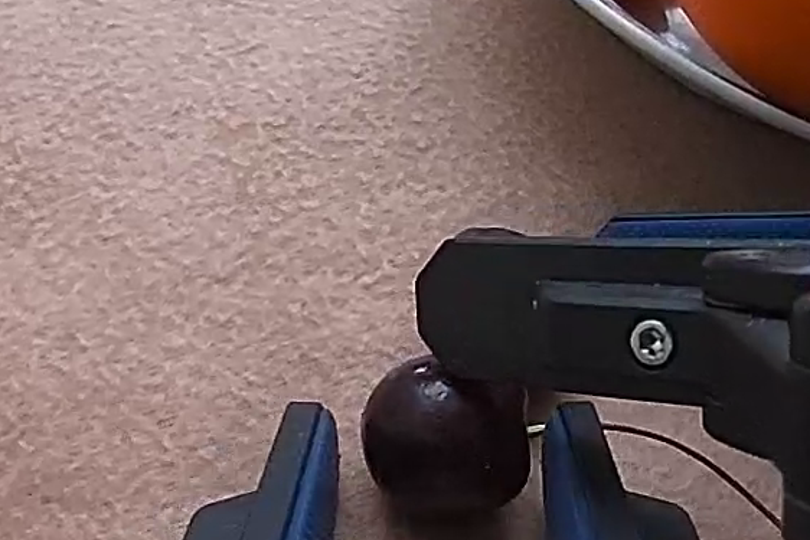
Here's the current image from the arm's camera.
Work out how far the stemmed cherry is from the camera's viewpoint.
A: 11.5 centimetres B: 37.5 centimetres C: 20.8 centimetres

A

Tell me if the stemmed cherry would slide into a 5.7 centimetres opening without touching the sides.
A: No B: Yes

B

